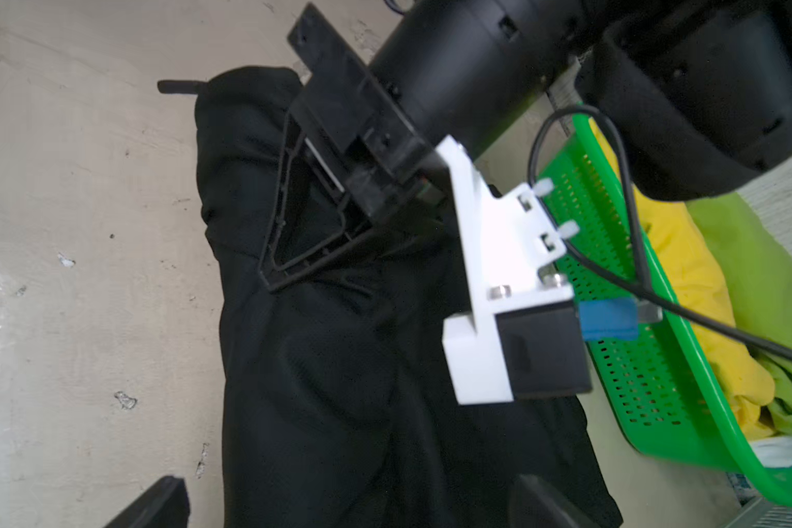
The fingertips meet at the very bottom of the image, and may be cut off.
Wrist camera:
(1) left or right of the gripper, the yellow cloth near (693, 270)?
A: left B: right
Solution: B
(2) tool tip to the green tray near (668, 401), distance please
A: 347 millimeters B: 221 millimeters
Solution: A
(3) How far is the yellow cloth from where the picture was taken?
A: 456 millimeters B: 298 millimeters C: 195 millimeters
Solution: B
